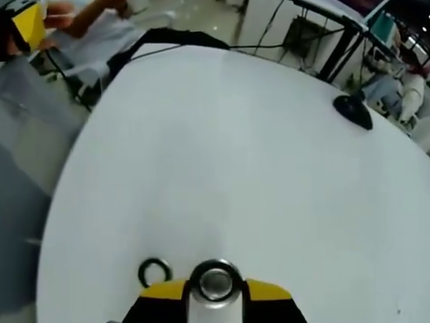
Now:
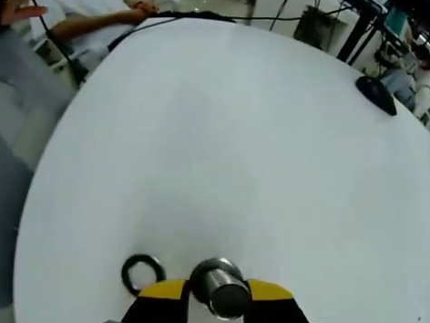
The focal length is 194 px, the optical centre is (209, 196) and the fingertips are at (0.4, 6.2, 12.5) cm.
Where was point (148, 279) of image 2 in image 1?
[158, 277]
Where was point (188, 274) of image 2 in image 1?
[189, 274]
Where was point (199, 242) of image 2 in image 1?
[202, 247]
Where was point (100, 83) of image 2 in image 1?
[108, 111]
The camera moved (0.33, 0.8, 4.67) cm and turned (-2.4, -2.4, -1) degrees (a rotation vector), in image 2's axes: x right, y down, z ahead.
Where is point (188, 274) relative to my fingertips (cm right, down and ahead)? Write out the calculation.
In image 1: (189, 274)
Lens distortion: too large to triangulate
Depth ~ 13.4 cm
Right of the camera ~ -1.6 cm
Down from the camera ~ 5.7 cm
From the fingertips = (right, down, depth) - fingertips = (-1.6, 5.7, 13.4) - (0.4, 6.2, 12.5) = (-2.0, -0.5, 0.9) cm
Between the fingers? maybe
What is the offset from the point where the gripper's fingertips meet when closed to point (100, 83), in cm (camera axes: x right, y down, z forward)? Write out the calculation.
In image 1: (108, 111)
Lens distortion: too large to triangulate
Depth ~ 18.5 cm
Right of the camera ~ -13.8 cm
Down from the camera ~ -14.3 cm
From the fingertips = (right, down, depth) - fingertips = (-13.8, -14.3, 18.5) - (0.4, 6.2, 12.5) = (-14.2, -20.5, 6.0) cm
Between the fingers? no
